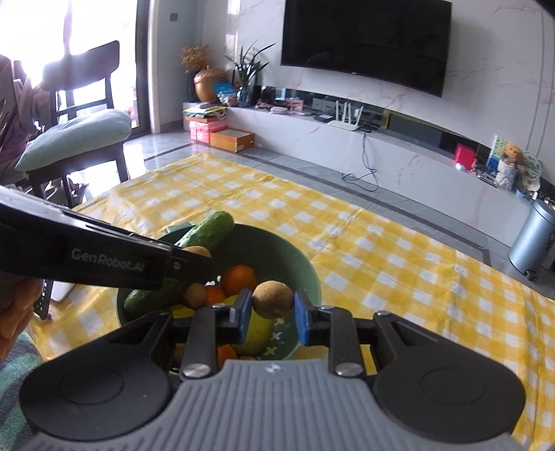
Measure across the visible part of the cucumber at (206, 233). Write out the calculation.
Real span: about 3.0 cm
Opposite edges: (199, 223), (216, 246)
Span in the image = sqrt((216 - 199)^2 + (246 - 223)^2) = 29 px
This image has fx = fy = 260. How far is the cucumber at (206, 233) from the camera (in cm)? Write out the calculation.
Depth = focal length * real span / span in the image = 260 * 3.0 / 29 = 26.9 cm
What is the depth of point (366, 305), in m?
0.319
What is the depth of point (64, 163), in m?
0.657
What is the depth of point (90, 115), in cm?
77.3
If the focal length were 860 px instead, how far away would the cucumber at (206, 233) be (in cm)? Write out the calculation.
Depth = focal length * real span / span in the image = 860 * 3.0 / 29 = 89.0 cm
